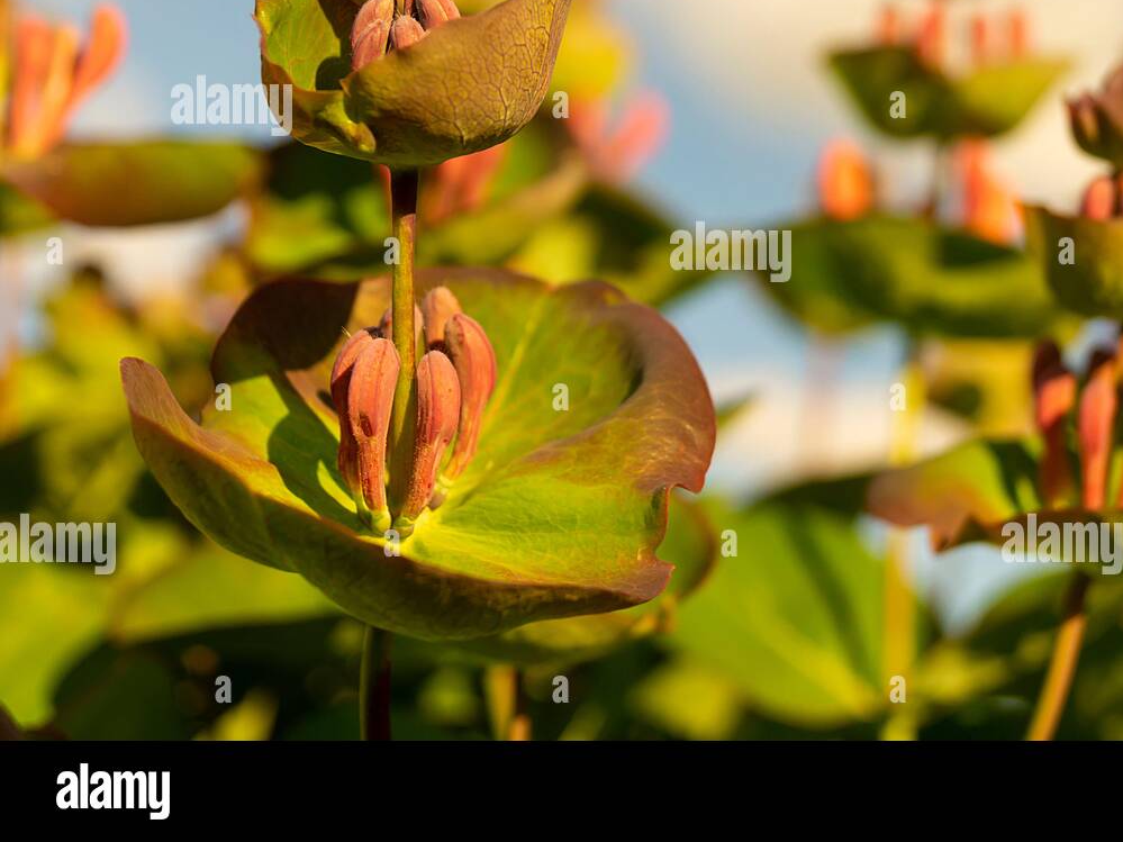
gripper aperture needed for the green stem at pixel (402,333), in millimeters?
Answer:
Roughly 3 mm
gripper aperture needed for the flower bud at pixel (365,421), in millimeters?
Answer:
Roughly 5 mm
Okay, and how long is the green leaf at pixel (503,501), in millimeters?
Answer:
Roughly 66 mm
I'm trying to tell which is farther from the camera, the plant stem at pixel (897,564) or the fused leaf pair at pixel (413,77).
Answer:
The plant stem
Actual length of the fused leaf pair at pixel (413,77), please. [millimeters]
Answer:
Roughly 31 mm
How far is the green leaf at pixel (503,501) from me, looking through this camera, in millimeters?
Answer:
Roughly 270 mm
